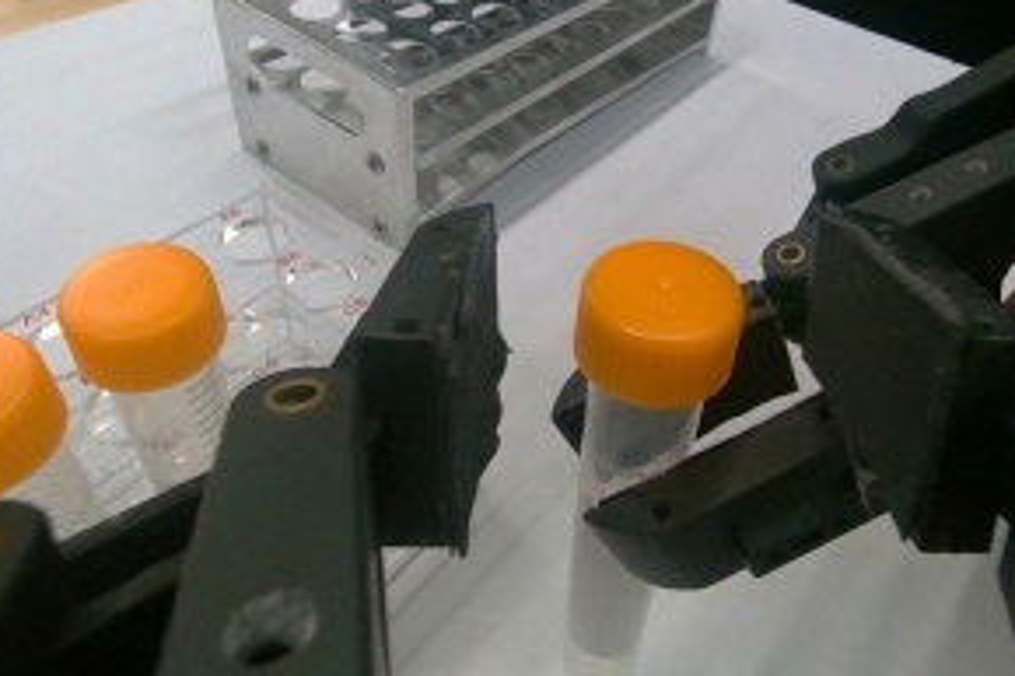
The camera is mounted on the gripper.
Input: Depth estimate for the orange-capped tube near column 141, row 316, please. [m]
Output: 0.106 m
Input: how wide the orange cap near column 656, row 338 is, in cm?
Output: 2.0 cm
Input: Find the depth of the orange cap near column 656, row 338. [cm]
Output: 9.0 cm
